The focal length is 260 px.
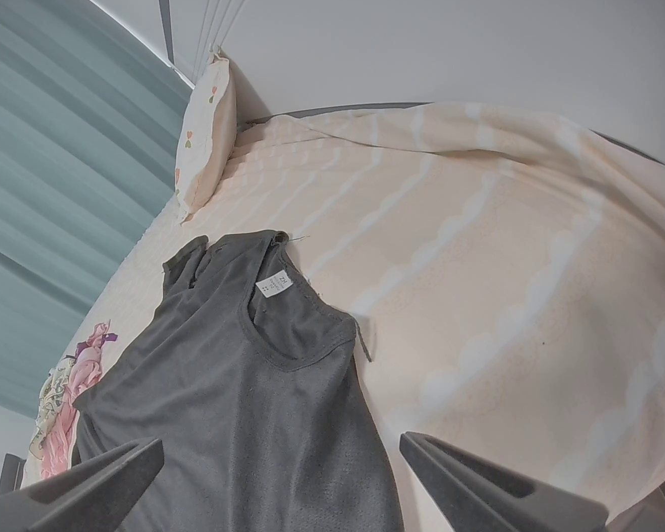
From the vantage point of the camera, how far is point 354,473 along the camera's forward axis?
0.107 metres

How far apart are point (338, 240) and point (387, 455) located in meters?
0.189

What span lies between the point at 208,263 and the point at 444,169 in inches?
12.68

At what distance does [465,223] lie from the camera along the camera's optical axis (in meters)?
0.193

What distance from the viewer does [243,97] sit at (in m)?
0.644

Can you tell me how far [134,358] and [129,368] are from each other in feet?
0.062

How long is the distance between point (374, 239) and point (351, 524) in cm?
20.5

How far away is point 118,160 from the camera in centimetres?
115.3

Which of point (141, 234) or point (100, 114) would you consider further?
point (141, 234)

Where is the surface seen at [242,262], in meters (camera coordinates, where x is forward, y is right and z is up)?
(0.306, -0.109, 0.006)

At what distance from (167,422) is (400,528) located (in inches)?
9.93

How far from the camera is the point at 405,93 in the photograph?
271 millimetres

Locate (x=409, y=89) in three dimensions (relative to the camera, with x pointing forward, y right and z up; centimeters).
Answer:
(26.1, 8.9, 19.0)

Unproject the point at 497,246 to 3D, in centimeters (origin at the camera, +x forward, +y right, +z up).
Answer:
(16.8, 11.1, 1.6)

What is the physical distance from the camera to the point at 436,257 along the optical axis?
0.618 feet

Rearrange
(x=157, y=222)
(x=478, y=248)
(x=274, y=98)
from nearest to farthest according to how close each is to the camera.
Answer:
(x=478, y=248)
(x=274, y=98)
(x=157, y=222)

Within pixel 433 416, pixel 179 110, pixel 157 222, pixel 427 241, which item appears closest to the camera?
pixel 433 416

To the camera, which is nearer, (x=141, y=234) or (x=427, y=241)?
(x=427, y=241)

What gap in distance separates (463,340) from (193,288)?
325 mm

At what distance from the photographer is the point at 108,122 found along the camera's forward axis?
103.7 centimetres

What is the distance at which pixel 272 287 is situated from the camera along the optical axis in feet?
0.806

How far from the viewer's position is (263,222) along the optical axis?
0.375m

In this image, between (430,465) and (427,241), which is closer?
(430,465)
